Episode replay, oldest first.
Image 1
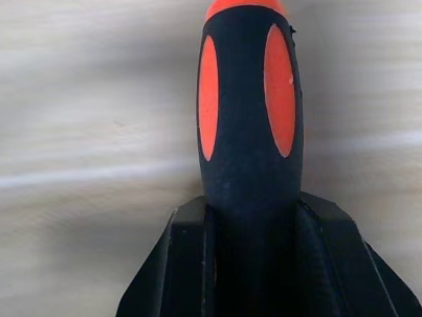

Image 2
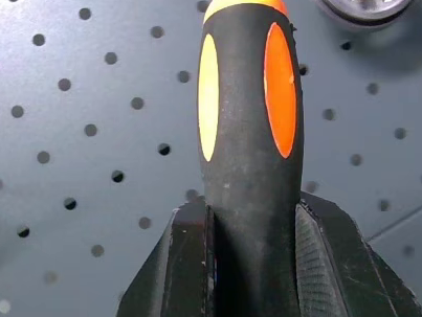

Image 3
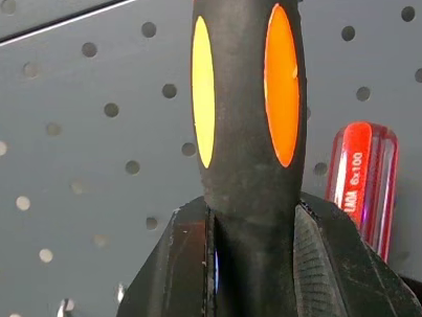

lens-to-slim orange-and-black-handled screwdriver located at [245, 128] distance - 8 centimetres
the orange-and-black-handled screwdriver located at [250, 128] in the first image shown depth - 9 centimetres
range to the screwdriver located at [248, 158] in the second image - 9 centimetres
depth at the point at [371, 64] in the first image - 13 centimetres
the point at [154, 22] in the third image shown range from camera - 19 centimetres
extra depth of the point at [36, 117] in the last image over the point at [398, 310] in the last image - 14 centimetres
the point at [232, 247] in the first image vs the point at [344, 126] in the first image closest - the point at [232, 247] in the first image
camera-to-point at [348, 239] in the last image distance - 7 centimetres
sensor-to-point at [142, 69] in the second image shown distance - 23 centimetres
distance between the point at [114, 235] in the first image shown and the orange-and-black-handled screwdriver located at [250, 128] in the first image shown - 5 centimetres
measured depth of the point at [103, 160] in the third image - 21 centimetres
